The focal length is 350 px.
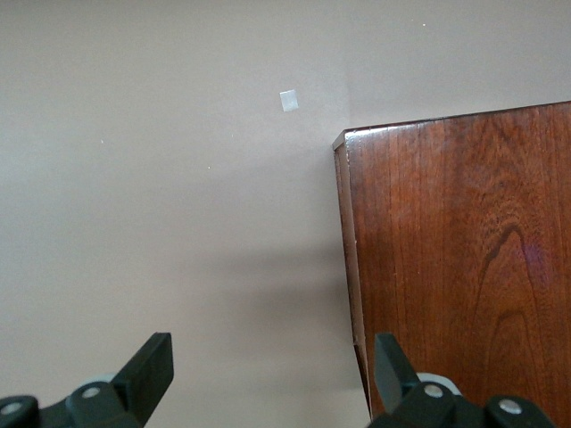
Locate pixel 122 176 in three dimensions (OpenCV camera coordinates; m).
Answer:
(-0.273, -0.068, 0.568)

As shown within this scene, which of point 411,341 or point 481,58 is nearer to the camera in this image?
point 411,341

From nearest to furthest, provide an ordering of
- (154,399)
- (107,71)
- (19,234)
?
(154,399)
(107,71)
(19,234)

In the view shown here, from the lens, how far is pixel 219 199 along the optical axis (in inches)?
22.18

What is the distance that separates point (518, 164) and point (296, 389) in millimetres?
489

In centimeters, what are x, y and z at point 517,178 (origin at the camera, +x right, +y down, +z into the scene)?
(22.4, -3.8, 33.4)

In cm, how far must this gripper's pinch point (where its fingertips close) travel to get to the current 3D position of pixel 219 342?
47.3

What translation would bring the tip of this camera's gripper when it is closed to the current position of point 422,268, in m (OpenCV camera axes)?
(0.147, -0.010, 0.186)

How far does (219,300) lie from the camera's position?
0.59 m

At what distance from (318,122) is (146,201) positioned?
1.014ft

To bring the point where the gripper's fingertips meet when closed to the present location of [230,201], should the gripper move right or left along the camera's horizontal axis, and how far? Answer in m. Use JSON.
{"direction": "left", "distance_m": 0.083}

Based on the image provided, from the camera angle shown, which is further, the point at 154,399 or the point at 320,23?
the point at 320,23

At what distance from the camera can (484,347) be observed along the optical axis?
359mm

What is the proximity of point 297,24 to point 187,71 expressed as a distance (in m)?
0.18

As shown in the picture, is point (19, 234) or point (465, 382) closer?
point (465, 382)

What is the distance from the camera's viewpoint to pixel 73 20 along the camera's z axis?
53.8 cm

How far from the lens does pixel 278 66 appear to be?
53.0 cm

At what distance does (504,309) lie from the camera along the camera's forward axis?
0.35 m

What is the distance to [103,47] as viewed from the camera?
54.1 cm

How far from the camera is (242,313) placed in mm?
588

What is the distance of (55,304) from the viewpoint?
0.61 metres

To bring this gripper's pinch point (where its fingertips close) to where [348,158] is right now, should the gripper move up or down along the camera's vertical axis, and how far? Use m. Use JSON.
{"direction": "up", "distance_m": 0.121}

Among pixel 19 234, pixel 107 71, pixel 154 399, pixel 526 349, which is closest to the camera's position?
pixel 154 399

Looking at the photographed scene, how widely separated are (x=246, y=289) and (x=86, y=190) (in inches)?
12.39

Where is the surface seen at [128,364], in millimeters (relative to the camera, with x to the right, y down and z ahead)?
(-59, 55, 128)

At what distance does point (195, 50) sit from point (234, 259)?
336 mm

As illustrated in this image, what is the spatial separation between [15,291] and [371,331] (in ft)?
2.04
